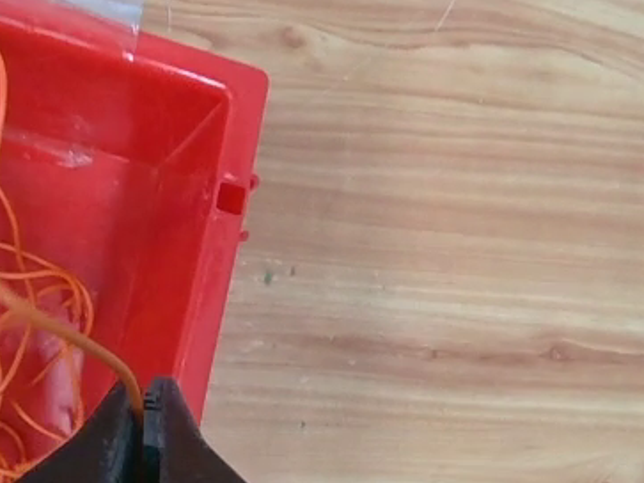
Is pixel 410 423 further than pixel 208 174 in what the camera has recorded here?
Yes

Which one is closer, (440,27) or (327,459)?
(327,459)

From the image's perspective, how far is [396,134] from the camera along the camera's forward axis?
30.2 cm

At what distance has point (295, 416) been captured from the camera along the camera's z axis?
0.271 metres

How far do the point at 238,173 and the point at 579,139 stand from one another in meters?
0.192

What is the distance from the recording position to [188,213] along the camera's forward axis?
20.4cm

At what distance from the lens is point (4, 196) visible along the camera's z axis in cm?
23.6

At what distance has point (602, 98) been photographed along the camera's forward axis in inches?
13.54

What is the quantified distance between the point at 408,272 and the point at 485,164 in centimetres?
5.5

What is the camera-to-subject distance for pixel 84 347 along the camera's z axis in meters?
0.236

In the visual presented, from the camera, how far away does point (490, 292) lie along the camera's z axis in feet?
1.019

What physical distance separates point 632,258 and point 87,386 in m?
0.228

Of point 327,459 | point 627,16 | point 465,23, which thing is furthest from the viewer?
point 627,16

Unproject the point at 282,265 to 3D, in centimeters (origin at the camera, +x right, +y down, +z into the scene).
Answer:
(-1.5, 0.9, 27.6)

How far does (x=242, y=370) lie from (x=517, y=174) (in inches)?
5.40

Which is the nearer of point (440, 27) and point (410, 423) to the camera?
point (410, 423)

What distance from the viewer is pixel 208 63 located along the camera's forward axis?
19.2 cm

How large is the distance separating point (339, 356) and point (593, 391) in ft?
0.364

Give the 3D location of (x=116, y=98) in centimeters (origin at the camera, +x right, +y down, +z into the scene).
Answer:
(-5.6, -3.9, 20.5)

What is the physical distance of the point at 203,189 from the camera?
0.197m

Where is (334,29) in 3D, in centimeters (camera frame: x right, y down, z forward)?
(0.3, -7.9, 29.7)

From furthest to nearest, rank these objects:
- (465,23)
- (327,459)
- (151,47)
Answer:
(465,23) > (327,459) > (151,47)

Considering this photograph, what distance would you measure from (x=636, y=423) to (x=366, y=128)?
6.42 inches
